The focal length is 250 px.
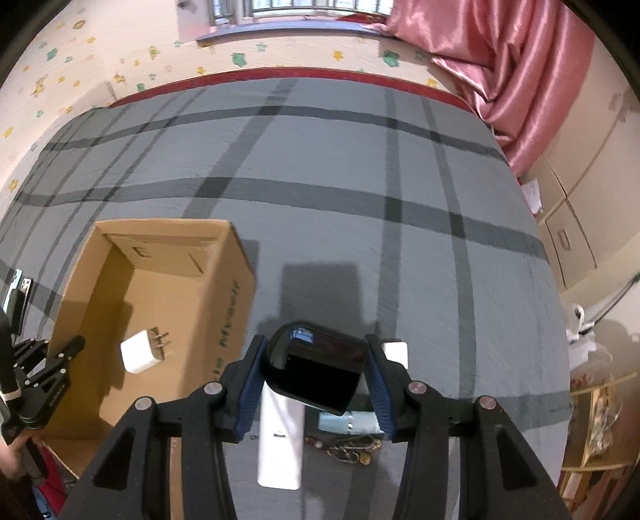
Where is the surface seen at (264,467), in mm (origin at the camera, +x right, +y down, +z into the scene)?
(-53, 195, 195)

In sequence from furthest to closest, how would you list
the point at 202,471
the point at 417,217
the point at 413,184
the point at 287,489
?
the point at 413,184 → the point at 417,217 → the point at 287,489 → the point at 202,471

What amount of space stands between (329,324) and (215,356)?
0.14m

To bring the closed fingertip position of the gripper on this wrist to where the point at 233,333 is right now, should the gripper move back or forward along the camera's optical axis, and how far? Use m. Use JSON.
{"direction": "forward", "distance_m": 0.102}

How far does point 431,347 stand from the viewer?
10.51 inches

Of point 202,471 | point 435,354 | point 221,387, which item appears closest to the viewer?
point 202,471

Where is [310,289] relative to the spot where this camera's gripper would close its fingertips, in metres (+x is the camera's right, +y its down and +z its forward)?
(-0.008, -0.022, 0.173)

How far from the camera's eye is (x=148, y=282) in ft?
0.99

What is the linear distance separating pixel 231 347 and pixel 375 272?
198 millimetres

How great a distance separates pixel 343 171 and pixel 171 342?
0.38 m

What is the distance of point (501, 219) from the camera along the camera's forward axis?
36.5 centimetres

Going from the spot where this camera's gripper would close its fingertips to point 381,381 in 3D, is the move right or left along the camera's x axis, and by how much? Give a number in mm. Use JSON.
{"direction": "right", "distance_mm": 22}

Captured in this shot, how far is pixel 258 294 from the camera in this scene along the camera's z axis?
0.30 meters

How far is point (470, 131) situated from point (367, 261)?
1.869ft

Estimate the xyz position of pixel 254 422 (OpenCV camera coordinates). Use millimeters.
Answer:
(-66, 156, 229)

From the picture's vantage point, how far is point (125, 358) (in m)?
0.23

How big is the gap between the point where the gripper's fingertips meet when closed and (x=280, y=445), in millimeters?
158

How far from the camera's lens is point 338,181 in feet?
1.28

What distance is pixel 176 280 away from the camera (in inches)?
11.92

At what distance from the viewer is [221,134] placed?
0.47 m

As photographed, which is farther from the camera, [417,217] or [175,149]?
[175,149]

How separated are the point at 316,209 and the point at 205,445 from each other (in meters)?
0.35

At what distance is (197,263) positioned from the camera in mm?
271

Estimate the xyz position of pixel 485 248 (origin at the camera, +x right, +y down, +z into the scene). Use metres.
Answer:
(0.280, -0.049, 0.336)

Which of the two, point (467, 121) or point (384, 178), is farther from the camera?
point (467, 121)

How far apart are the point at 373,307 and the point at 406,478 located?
0.837 ft

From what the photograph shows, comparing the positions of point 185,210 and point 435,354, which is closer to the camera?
point 435,354
